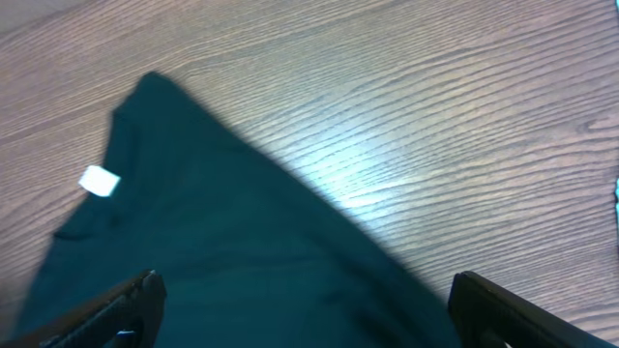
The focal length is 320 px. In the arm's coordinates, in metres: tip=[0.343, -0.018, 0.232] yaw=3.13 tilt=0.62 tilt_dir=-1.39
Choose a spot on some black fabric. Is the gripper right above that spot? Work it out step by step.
Black fabric: at (282, 280)
Going straight down, the gripper lands at: (338, 245)
Gap right in the image ≈ -0.059 m
Gap up in the image ≈ -0.038 m
Image right, in the arm's axes = (cos(yaw), sin(yaw)) = (cos(3.13), sin(3.13)) = (-1.000, 0.012)
Image up, in the arm's axes = (-sin(yaw), cos(yaw)) = (-0.012, -1.000)
Move = gap right · image right + gap up · image up = -0.059 · (-1.000, 0.012) + (-0.038) · (-0.012, -1.000) = (0.059, 0.037) m
Goal = tip + move = (0.343, -0.018) + (0.059, 0.037) = (0.402, 0.019) m
Distance to move = √(0.059² + 0.037²) = 0.070 m
Lined up (within 0.02 m)? 0.070 ≥ 0.02, so no
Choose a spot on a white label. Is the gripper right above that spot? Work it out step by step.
White label: at (100, 182)
Going straight down, the gripper lands at: (338, 245)
Gap right in the image ≈ -0.296 m
Gap up in the image ≈ 0.071 m
Image right, in the arm's axes = (cos(yaw), sin(yaw)) = (cos(3.13), sin(3.13)) = (-1.000, 0.012)
Image up, in the arm's axes = (-sin(yaw), cos(yaw)) = (-0.012, -1.000)
Move = gap right · image right + gap up · image up = -0.296 · (-1.000, 0.012) + 0.071 · (-0.012, -1.000) = (0.295, -0.075) m
Goal = tip + move = (0.343, -0.018) + (0.295, -0.075) = (0.638, -0.093) m
Distance to move = √(0.295² + (-0.075)²) = 0.304 m
Lined up (within 0.02 m)? 0.304 ≥ 0.02, so no
